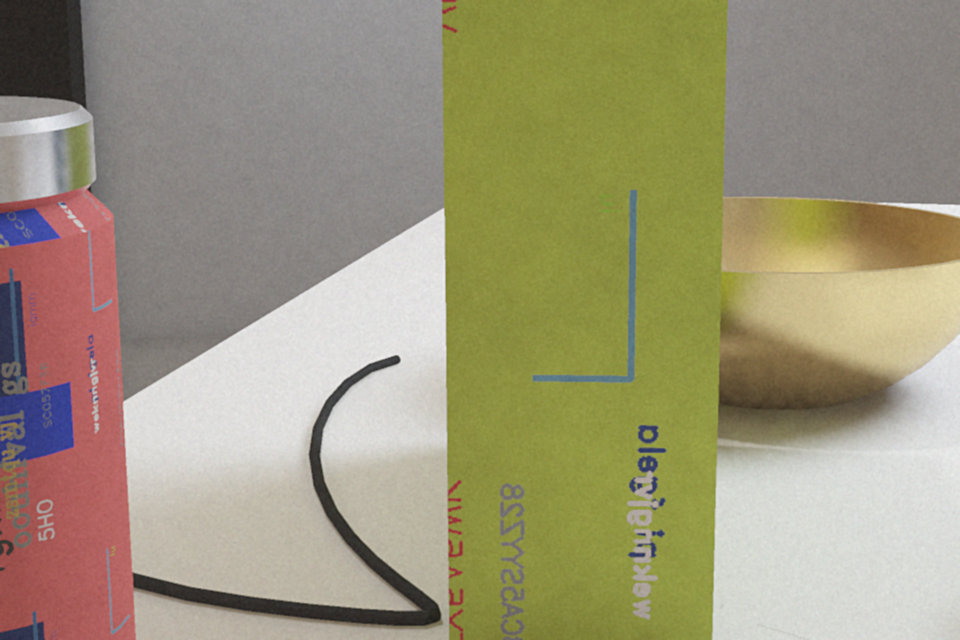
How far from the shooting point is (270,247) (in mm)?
3715

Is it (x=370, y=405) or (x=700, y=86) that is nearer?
(x=700, y=86)

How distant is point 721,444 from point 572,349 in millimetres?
202

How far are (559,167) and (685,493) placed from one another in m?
0.08

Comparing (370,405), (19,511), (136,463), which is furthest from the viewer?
(370,405)

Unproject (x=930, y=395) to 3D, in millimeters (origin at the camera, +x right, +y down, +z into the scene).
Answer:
(171, 29, 661)

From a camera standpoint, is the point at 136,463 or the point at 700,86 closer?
the point at 700,86

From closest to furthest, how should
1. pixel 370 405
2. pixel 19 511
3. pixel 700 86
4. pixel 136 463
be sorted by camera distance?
pixel 19 511, pixel 700 86, pixel 136 463, pixel 370 405

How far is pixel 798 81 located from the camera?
3807mm

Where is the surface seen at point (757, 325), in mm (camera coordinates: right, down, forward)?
(95, 2, 594)

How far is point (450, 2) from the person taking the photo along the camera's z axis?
1.299 feet

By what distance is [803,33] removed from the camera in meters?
3.79

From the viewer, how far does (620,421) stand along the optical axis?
0.41 m

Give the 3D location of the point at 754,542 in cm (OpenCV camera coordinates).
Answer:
(8.0, 6.4, 50.5)

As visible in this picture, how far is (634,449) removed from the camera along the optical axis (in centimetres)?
41.6

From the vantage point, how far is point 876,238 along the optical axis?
725 millimetres

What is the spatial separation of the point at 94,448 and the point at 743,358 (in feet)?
1.10

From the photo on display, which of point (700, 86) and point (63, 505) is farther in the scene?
point (700, 86)

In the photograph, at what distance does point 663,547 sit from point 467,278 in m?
0.08

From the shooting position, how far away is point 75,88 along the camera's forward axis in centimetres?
345.9

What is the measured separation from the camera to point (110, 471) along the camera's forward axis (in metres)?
0.32

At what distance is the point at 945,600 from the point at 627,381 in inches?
4.61

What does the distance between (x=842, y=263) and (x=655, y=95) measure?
35.4cm
